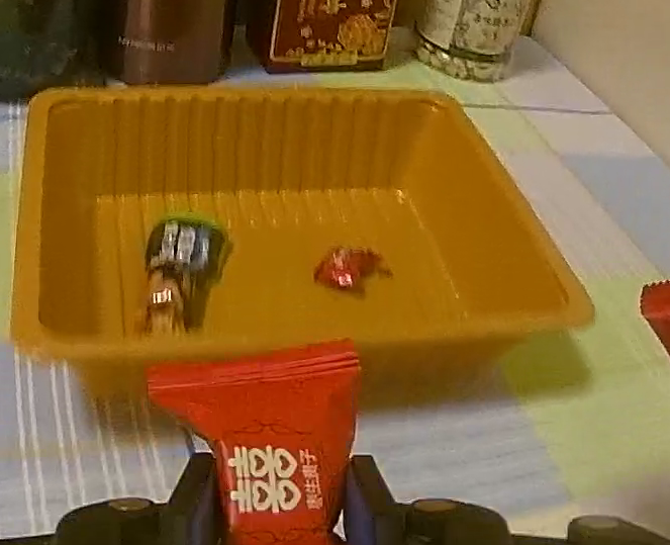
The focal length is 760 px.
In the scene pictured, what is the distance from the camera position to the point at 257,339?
30.6 cm

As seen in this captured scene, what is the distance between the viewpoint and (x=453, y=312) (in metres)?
0.432

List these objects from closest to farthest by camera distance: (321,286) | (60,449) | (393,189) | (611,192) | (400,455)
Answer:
(60,449) → (400,455) → (321,286) → (393,189) → (611,192)

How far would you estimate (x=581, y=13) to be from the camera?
0.711 meters

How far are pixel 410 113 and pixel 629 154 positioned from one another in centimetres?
25.3

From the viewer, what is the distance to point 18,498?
0.294m

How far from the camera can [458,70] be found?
0.657 metres

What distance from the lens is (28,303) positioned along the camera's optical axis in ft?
0.960

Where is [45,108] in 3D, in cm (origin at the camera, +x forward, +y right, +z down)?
(40.4, -16.4, -9.5)

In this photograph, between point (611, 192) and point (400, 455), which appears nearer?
point (400, 455)

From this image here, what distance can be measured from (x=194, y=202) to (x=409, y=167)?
14.4cm

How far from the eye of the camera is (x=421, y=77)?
2.126 ft

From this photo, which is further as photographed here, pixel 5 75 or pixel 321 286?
pixel 5 75

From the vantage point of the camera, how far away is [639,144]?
645 millimetres

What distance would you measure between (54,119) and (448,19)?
367 millimetres

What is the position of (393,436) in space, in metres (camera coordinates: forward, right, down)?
(0.360, 0.029, 0.079)

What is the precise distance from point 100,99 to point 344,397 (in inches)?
12.86
